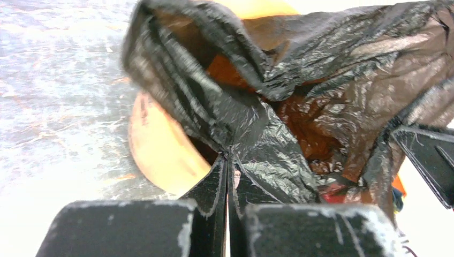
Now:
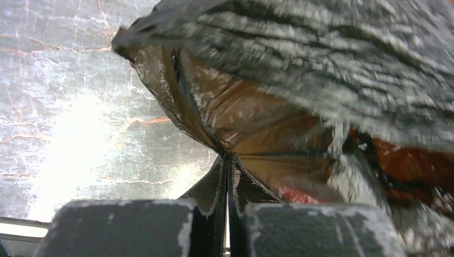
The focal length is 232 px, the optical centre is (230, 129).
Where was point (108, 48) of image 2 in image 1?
[39, 137]
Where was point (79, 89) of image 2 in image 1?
[18, 181]
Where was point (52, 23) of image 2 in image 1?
out of view
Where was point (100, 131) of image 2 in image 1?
[49, 212]
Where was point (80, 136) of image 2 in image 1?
[28, 223]
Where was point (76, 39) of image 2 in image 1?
[5, 139]
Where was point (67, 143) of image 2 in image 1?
[16, 234]
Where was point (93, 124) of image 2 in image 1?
[40, 208]
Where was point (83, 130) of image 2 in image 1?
[30, 217]
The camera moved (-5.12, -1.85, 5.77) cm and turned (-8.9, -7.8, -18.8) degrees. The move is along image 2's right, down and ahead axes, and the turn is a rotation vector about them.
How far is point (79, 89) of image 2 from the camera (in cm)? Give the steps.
In image 1: (18, 181)
Lens distortion: small
With the camera's turn undone = (18, 181) rotated by (8.9, 7.8, 18.8) degrees = (70, 83)
Disparity in x = 70 - 79 = -9 px, too small to triangulate
Depth by eye ≈ 26.8 cm
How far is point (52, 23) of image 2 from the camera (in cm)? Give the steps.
In image 1: out of view, so can't triangulate
Depth by eye ≈ 25.4 cm
